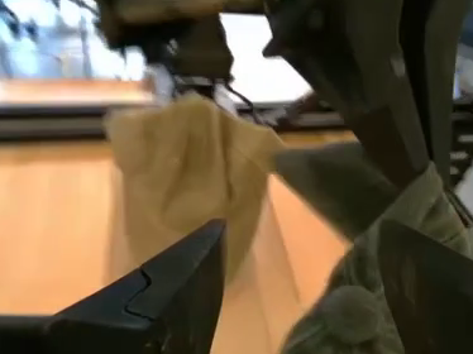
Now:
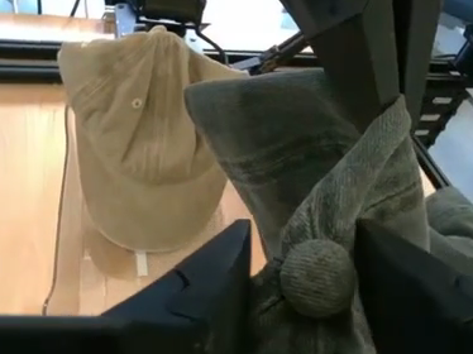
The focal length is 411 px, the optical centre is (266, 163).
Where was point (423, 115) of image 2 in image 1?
[450, 154]
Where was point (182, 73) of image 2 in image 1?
[214, 135]
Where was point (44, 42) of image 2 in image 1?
[94, 105]
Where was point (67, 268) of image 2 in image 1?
hidden
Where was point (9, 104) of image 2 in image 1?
[63, 161]
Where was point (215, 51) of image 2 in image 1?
[245, 105]
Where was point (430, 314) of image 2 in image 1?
on the gripper
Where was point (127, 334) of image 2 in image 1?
on the gripper
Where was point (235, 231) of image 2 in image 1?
on the gripper
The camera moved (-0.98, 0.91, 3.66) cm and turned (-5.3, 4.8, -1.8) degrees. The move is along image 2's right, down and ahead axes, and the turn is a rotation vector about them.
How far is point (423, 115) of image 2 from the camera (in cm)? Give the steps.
Match in image 1: (450, 154)
Lens distortion: small
With the camera's turn undone = (450, 154) rotated by (5.3, -4.8, 1.8) degrees = (412, 122)
Disparity in x = 412 - 423 = -11 px
Pixels from centre = 412 - 266 = 146 px
Depth = (focal length * move right - pixels from centre * move ahead) / disparity = (411 * (-0.98) - 146 * 3.66) / (-11) = (-402.78 - 534.36) / (-11) = -937.14 / (-11) = 85.2 cm
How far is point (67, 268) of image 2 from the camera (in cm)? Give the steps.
Match in image 1: hidden, so can't triangulate
Depth ≈ 38.7 cm
